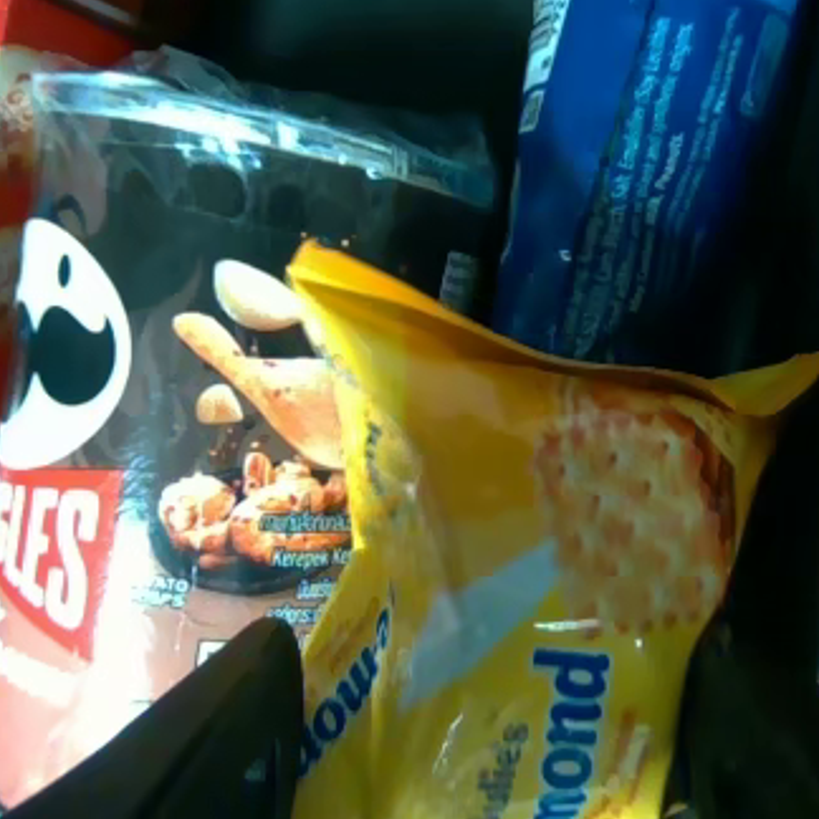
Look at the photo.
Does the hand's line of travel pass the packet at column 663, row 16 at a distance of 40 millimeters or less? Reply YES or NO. NO.
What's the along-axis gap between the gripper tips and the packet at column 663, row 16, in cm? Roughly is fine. 5 centimeters.
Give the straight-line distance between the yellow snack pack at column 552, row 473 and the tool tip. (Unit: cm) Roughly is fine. 3 centimeters.
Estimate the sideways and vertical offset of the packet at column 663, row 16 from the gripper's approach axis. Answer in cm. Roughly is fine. Right 2 centimeters / up 7 centimeters.
